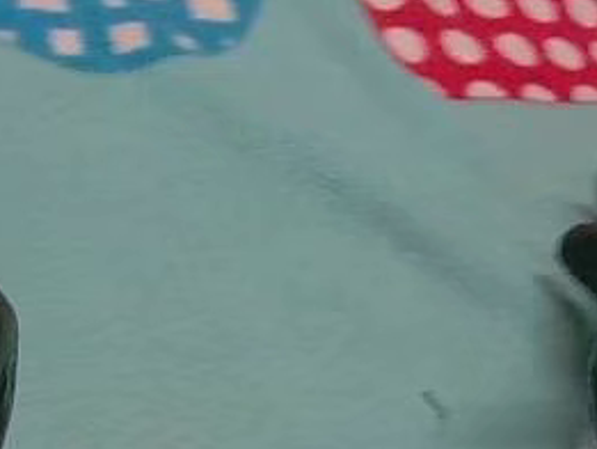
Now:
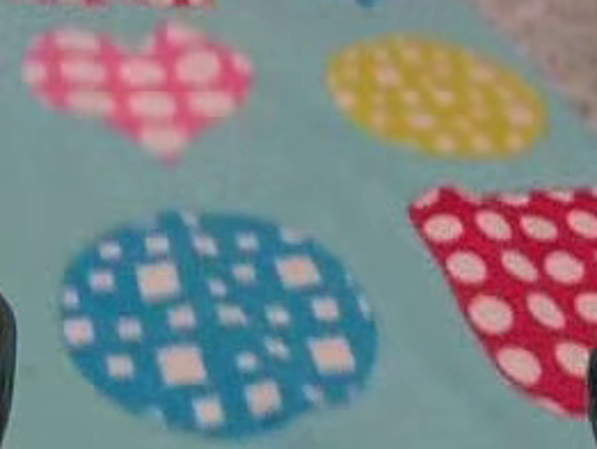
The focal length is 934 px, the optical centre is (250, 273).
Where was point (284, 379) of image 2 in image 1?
[154, 21]
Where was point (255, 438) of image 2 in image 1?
[117, 75]
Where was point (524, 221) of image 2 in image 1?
out of view
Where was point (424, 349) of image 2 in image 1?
[308, 15]
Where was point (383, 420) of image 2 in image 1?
[257, 75]
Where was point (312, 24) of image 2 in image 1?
out of view
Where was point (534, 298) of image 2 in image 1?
out of view
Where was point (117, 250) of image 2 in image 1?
out of view
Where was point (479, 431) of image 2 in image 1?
[356, 100]
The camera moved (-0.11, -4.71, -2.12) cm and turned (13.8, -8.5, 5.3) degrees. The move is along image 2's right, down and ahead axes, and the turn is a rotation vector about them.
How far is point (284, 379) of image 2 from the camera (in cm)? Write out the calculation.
Same point in image 1: (154, 21)
Lens distortion: small
With the camera's turn undone = (154, 21) rotated by (-13.8, 8.5, -5.3) degrees = (283, 256)
Parallax in y = 256 - 379 = -123 px
Pixels from centre = 256 - 273 = -17 px
Depth = (focal length * move down - pixels from centre * move ahead) / parallax = (934 * (-4.71) - (-17) * (-2.12)) / (-123) = (-4399.14 - 36.04) / (-123) = -4435.18 / (-123) = 36.1 cm
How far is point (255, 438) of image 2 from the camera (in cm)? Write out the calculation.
Same point in image 1: (117, 75)
Lens distortion: small
With the camera's turn undone = (117, 75) rotated by (-13.8, 8.5, -5.3) degrees = (251, 310)
Parallax in y = 310 - 438 = -128 px
Pixels from centre = 310 - 273 = 37 px
Depth = (focal length * move down - pixels from centre * move ahead) / parallax = (934 * (-4.71) - 37 * (-2.12)) / (-128) = (-4399.14 - (-78.44)) / (-128) = -4320.7 / (-128) = 33.8 cm
